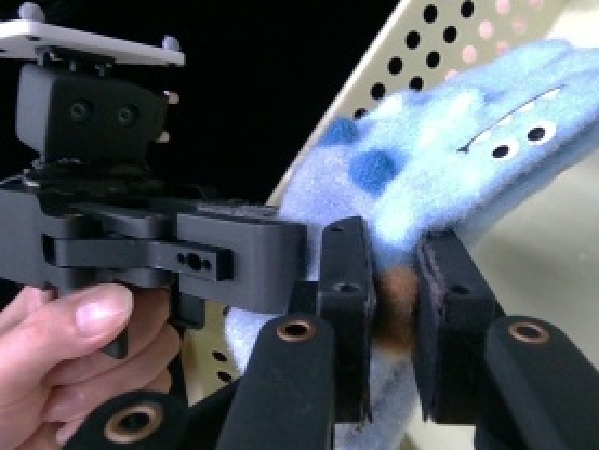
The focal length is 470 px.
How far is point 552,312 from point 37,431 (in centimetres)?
20.8

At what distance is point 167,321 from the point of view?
208mm

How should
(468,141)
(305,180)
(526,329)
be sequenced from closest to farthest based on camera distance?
1. (526,329)
2. (468,141)
3. (305,180)

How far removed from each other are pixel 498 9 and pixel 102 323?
232mm

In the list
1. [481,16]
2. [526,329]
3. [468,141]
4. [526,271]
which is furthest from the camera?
[481,16]

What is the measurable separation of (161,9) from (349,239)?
766 mm

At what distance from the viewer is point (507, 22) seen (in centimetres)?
23.6

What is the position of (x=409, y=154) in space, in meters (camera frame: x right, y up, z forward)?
(0.024, 0.015, 0.101)

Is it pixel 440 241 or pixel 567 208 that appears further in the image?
pixel 567 208

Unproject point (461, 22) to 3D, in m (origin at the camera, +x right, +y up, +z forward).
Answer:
(0.082, 0.102, 0.229)

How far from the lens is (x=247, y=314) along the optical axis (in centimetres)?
12.8

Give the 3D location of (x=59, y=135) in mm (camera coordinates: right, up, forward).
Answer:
(-84, 32, 172)

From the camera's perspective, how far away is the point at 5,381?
0.16 m

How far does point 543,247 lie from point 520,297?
2.4 centimetres

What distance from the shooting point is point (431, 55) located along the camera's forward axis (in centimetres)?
23.5

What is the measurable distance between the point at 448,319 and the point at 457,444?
0.15 meters

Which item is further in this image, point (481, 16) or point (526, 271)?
point (481, 16)

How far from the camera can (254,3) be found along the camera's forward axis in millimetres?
771

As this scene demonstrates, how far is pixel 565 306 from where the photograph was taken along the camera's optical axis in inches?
7.12

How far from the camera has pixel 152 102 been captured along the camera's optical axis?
0.19 m

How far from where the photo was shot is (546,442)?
47mm

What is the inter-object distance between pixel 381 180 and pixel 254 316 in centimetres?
5.1

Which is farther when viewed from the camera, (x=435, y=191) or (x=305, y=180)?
(x=305, y=180)
